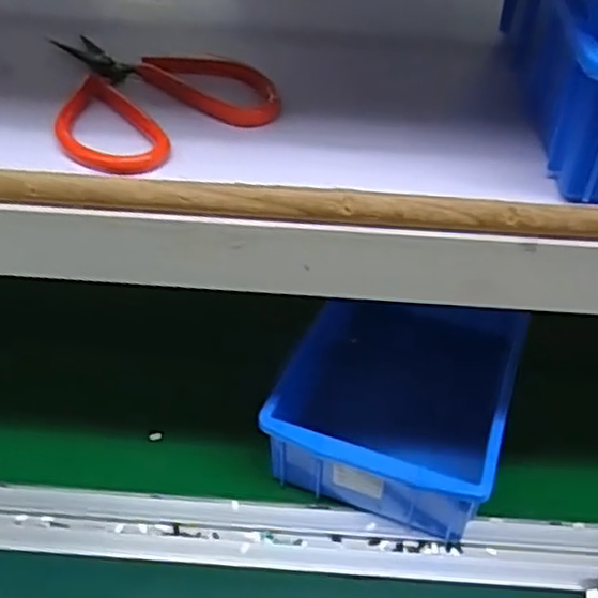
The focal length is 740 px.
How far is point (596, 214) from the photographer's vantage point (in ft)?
0.96

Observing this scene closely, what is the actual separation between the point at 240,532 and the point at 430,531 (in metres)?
0.11

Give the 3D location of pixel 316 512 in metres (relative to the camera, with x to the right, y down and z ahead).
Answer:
(0.010, 0.129, 0.446)

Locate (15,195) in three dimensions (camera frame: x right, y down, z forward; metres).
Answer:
(-0.117, -0.043, 0.307)

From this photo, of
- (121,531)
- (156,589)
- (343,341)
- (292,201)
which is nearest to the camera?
(292,201)

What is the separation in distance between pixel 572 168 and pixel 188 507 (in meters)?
0.30

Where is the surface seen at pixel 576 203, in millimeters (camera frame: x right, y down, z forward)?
(111, -38, 293)

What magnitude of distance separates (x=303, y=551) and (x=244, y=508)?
4.4 centimetres

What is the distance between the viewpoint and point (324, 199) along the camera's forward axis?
0.30m

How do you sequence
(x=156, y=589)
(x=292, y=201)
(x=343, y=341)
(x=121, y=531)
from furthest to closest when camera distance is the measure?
(x=343, y=341) → (x=121, y=531) → (x=156, y=589) → (x=292, y=201)

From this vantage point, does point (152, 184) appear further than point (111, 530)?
No

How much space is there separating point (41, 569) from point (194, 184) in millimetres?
239

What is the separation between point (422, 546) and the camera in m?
0.44

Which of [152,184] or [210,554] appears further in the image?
[210,554]

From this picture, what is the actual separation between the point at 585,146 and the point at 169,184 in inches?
6.42

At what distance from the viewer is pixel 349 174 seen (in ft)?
1.20

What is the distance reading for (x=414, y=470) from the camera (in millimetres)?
396

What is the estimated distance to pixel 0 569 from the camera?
405mm

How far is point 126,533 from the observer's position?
438 mm

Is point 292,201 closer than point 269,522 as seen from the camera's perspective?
Yes

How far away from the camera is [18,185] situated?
305 mm

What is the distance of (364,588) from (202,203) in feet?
0.77

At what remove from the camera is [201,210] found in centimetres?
30.6
